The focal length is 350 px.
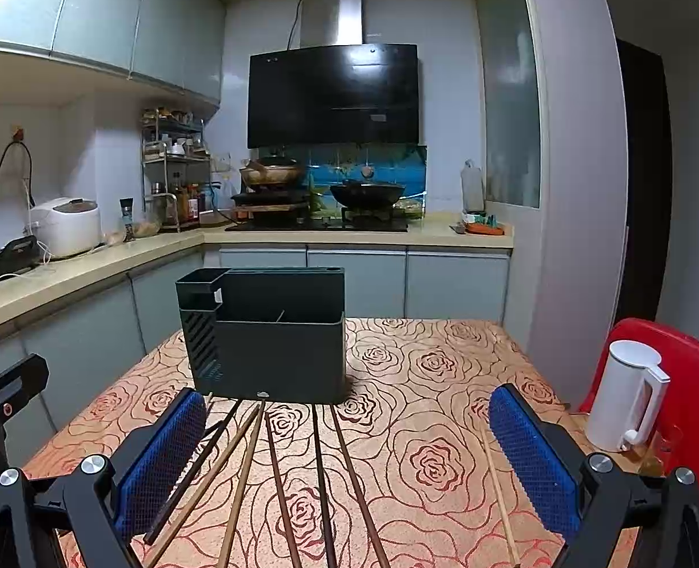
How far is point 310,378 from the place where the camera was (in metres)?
0.424

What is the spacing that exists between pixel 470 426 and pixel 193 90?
1797 millimetres

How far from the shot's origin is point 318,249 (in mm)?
1287

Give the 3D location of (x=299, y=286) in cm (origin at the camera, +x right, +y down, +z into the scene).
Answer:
(-6.3, 0.3, 43.8)

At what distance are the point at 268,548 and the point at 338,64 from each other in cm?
178.8

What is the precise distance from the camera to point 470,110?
61.37 inches

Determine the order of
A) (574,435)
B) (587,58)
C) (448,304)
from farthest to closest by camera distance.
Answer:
1. (448,304)
2. (587,58)
3. (574,435)

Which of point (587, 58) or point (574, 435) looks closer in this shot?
point (574, 435)

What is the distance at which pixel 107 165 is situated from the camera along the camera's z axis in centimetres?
116.0

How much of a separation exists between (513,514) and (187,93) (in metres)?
1.852

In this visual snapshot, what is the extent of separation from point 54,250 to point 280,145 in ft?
3.762

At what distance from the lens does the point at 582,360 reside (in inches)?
38.00

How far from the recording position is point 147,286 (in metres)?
1.003

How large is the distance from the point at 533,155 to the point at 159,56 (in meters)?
1.515

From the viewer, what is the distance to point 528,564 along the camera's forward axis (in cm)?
18.6

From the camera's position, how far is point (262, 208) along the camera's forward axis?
137.0cm

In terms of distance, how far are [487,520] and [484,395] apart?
21.6 cm

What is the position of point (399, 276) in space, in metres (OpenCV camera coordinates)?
(0.182, -0.026, 1.269)

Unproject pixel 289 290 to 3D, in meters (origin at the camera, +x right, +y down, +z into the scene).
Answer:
(-0.076, 0.008, 0.440)

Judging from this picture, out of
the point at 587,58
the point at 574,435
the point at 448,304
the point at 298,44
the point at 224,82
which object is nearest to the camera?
the point at 574,435

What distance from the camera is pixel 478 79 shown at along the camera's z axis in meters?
1.505

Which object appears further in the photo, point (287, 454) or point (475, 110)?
point (475, 110)

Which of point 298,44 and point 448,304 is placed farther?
point 298,44
